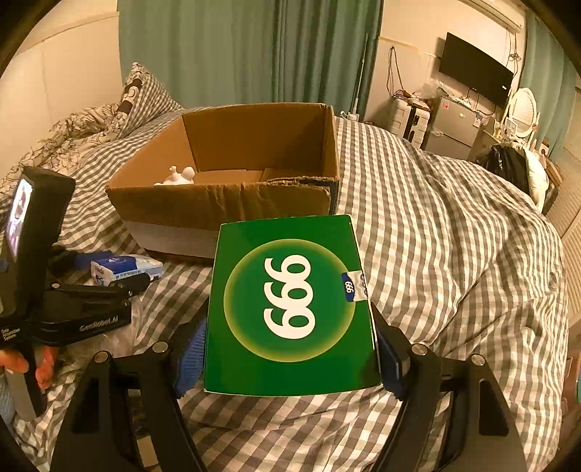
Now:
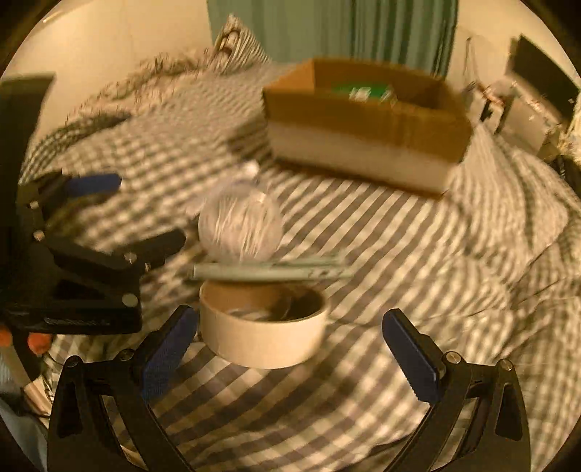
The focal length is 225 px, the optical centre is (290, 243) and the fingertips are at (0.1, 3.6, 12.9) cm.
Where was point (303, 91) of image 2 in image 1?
[137, 186]
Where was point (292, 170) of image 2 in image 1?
[160, 259]
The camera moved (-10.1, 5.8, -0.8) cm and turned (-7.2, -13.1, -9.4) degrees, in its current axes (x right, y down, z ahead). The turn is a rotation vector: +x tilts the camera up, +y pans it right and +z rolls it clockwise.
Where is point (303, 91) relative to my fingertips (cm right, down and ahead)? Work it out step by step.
Same point in image 1: (137, 186)
Lens distortion: too large to triangulate
Estimated depth ≈ 17.6 cm
Right of the camera ≈ 1.2 cm
Down from the camera ≈ -14.3 cm
Offset = (right, down, depth) − fingertips = (1.2, -14.3, 17.6) − (0.1, 3.6, 12.9) = (1.1, -17.9, 4.7) cm
Between the fingers? no
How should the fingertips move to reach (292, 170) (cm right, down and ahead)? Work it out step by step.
Same point in image 1: (160, 259)
Lens distortion: too large to triangulate
Estimated depth ≈ 27.3 cm
Right of the camera ≈ 0.2 cm
Down from the camera ≈ -9.3 cm
Offset = (right, down, depth) − fingertips = (0.2, -9.3, 27.3) − (0.1, 3.6, 12.9) = (0.1, -12.9, 14.4) cm
Between the fingers? no
